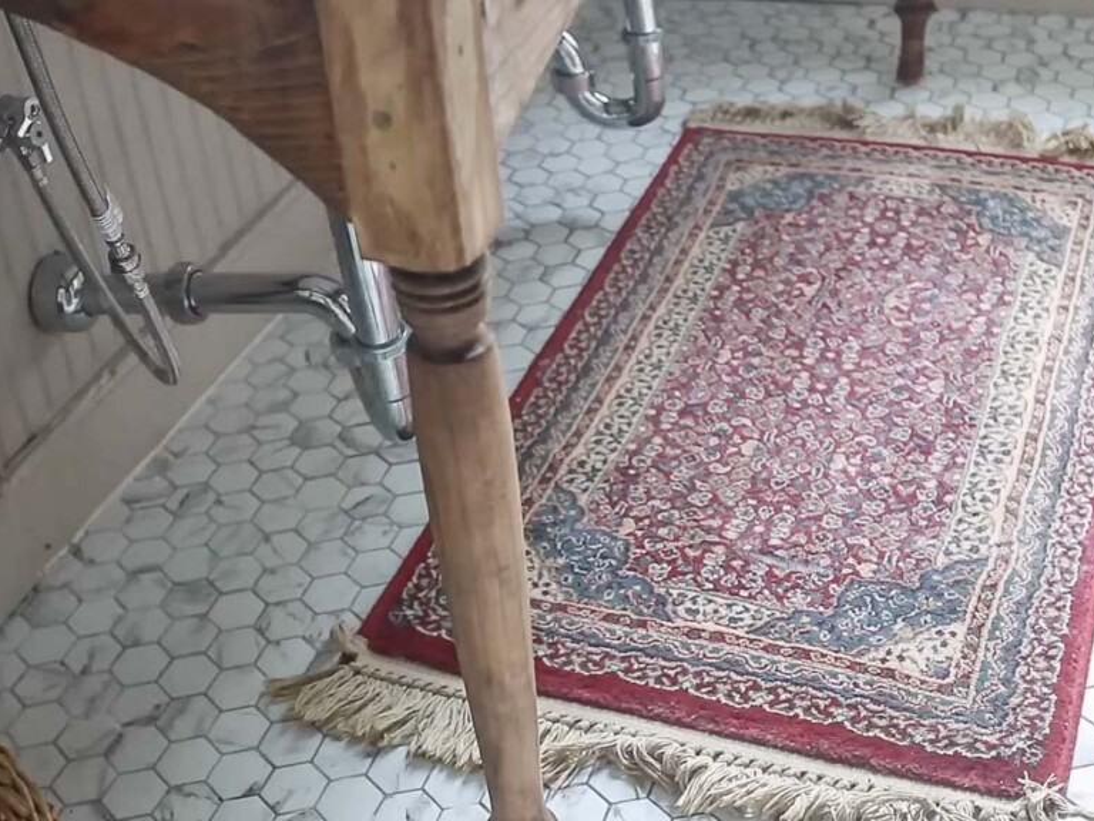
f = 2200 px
**Question:** How distant is the turned wooden leg seen at (477, 522) from the chrome drain pipe seen at (261, 292)? (in m) Format: JSON
**Answer:** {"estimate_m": 0.53}

**Question:** what depth is the turned wooden leg seen at (477, 522) at
(in m) Format: JSON
**Answer:** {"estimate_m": 1.37}

